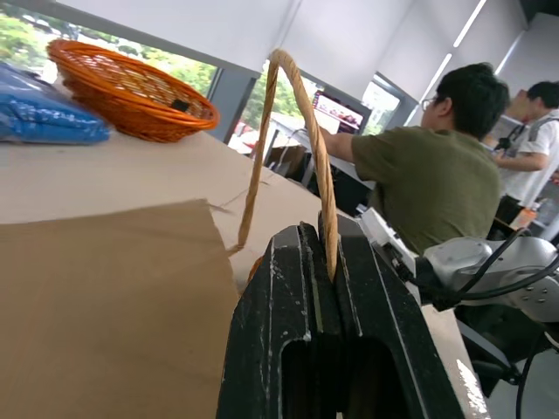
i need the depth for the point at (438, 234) ~0.932m
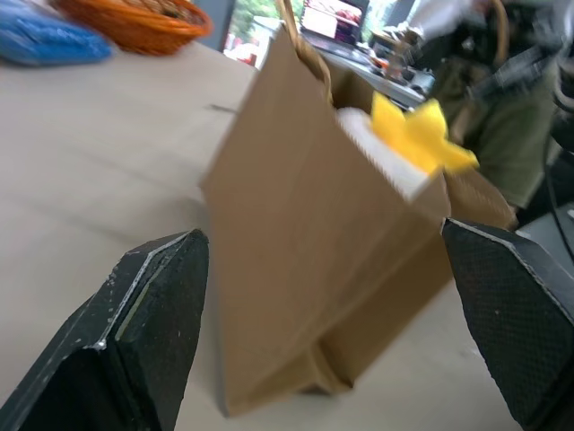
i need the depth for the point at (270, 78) ~0.214m
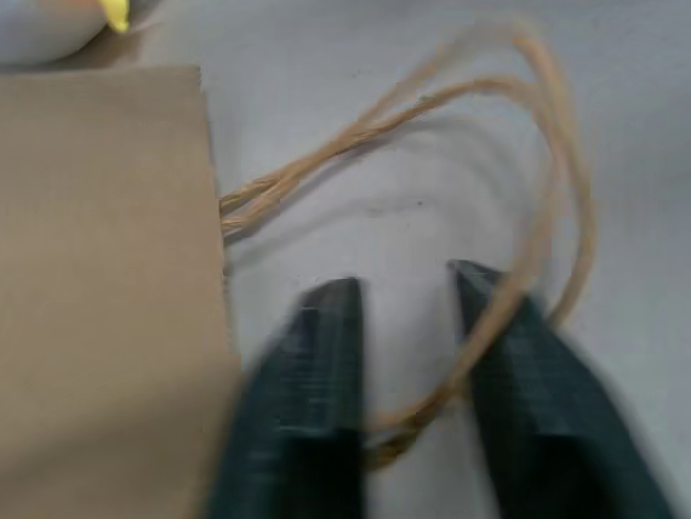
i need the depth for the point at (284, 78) ~0.149m
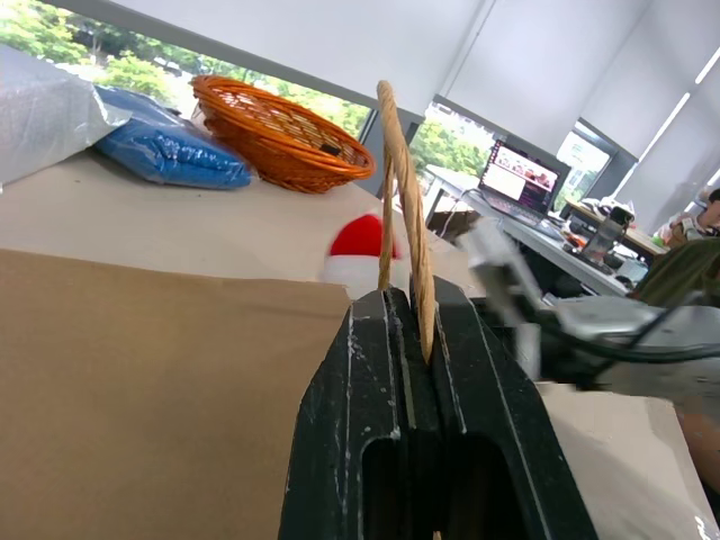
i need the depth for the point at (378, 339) ~0.069m
